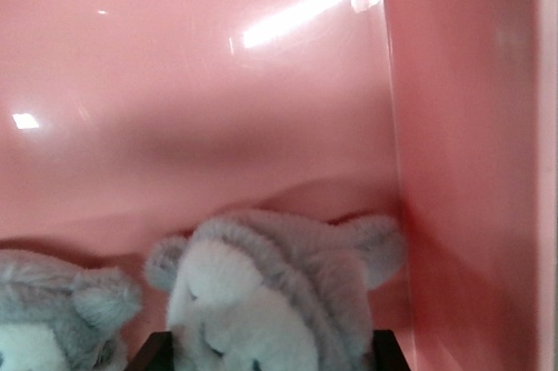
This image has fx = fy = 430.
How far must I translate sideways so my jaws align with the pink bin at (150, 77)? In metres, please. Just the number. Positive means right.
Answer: -0.05
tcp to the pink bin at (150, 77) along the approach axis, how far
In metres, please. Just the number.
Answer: 0.02
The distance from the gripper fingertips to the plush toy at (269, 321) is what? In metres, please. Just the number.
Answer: 0.04
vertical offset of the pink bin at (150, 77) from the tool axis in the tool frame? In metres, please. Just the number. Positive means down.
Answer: -0.10
